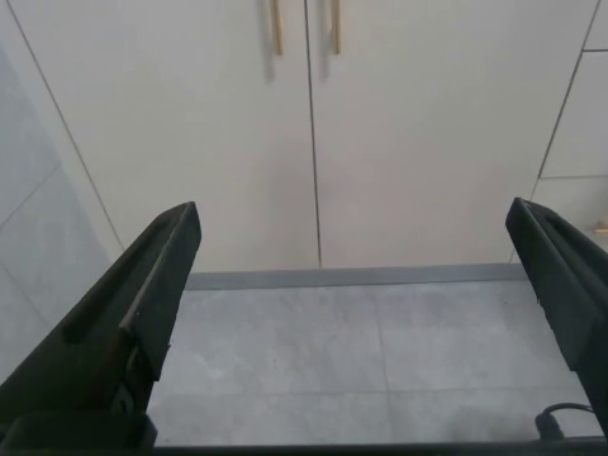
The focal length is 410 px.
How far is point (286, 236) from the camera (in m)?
0.86
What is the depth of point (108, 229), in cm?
83.0
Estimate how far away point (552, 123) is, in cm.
70.5
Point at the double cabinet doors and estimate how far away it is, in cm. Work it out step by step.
Location: (303, 127)
Edges: (72, 135), (551, 135)
Span in pixels = 551 - 72 = 479 px
Physical span ~ 82.8 cm
Distance = focal length * physical span / span in pixels = 410 * 82.8 / 479 = 70.9 cm
